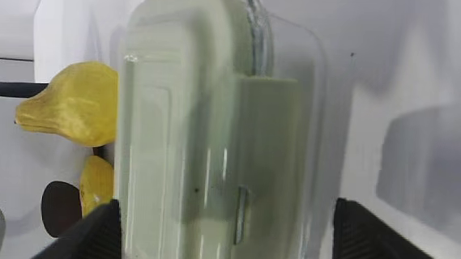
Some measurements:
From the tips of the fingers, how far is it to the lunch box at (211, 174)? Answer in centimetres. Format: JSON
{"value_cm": 1.6}
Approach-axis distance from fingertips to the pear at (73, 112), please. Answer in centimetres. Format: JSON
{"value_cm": 20.8}
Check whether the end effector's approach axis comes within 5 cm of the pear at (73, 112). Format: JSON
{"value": false}
